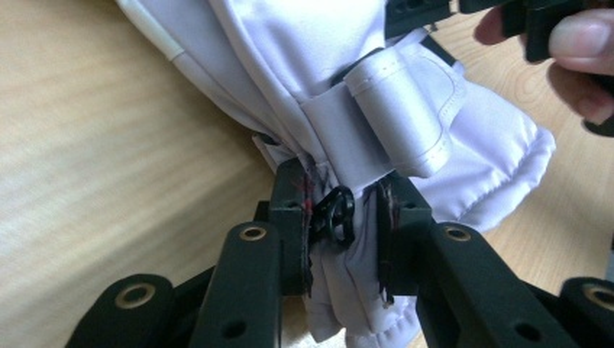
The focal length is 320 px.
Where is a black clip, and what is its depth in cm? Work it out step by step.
Position in the image: (333, 210)
Edges: (331, 238), (336, 188)
Size in pixels = √((336 − 331)² + (238 − 188)²) = 50 px
True size ≈ 1.4 cm
Distance = focal length × true size ÷ size in pixels = 320 × 1.4 ÷ 50 = 9.0 cm
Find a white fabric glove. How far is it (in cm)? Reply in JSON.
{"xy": [261, 52], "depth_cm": 8.0}
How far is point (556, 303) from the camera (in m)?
0.06
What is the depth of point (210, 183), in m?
0.12
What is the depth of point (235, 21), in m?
0.08
